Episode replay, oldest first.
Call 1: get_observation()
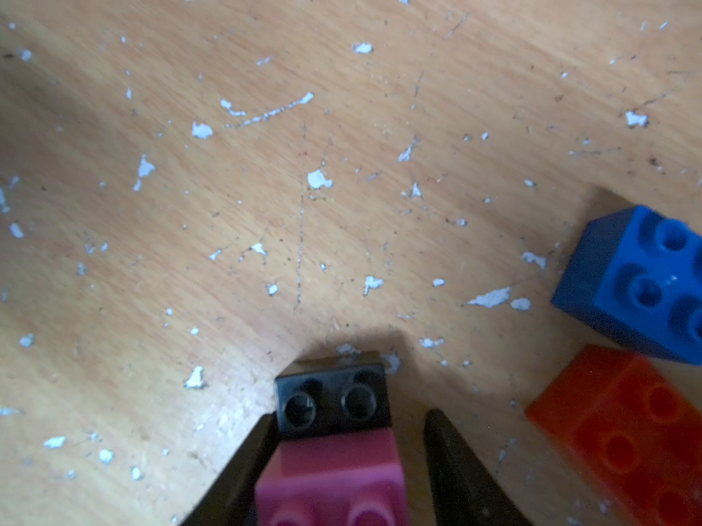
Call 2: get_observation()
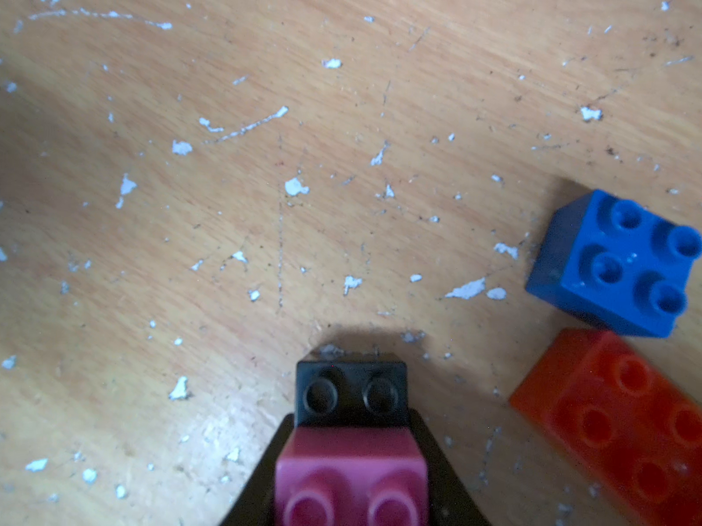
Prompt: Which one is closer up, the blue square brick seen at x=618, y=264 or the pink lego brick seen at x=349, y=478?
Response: the pink lego brick

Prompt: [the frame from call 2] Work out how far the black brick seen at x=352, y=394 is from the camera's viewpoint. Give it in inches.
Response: 3 in

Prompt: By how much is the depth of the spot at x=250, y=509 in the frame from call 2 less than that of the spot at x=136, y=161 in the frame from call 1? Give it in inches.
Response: 2 in

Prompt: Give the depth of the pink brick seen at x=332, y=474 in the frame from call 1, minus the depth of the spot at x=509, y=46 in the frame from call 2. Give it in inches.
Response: -2 in

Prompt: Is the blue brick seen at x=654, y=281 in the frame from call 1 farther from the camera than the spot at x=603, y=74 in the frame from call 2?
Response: no

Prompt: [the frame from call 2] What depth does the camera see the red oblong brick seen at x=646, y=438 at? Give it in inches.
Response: 3 in

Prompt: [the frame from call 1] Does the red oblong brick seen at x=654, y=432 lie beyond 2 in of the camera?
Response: yes

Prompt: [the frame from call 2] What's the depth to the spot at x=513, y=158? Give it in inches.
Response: 4 in

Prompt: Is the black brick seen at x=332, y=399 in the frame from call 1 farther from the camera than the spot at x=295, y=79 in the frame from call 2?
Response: no

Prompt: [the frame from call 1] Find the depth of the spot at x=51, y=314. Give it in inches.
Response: 4 in

